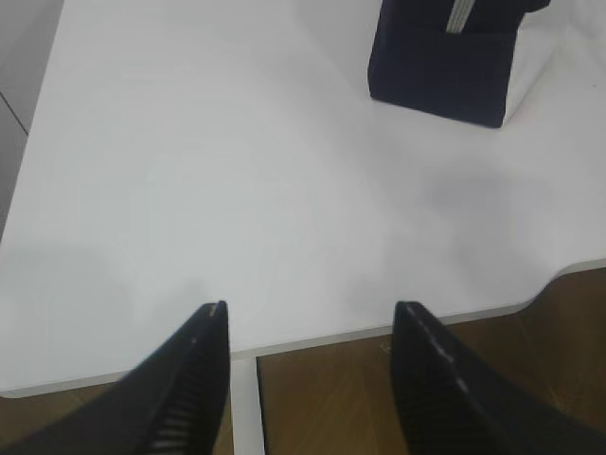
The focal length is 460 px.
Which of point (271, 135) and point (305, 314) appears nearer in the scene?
point (305, 314)

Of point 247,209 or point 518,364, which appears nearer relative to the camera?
point 247,209

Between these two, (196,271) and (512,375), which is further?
(512,375)

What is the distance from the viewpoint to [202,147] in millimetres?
452

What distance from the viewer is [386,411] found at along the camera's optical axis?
39.67 inches

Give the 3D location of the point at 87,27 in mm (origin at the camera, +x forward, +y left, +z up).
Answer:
(579, 265, 227)

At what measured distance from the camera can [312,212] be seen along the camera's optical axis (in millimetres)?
402

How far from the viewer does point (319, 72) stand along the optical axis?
0.52m

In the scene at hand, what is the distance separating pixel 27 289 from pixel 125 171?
0.13 m

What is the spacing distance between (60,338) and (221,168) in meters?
0.19

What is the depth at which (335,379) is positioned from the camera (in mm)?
1036

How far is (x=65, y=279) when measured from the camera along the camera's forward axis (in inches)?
14.51

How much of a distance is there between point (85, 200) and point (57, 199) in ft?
0.08

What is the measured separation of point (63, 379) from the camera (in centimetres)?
32.4

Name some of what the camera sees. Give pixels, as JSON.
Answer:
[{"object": "white table leg", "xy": [243, 408]}]

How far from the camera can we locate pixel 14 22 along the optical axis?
2.291ft

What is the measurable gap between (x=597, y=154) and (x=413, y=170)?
0.550 feet

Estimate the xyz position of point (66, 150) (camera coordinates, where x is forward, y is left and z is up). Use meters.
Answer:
(0.453, 0.228, 0.060)
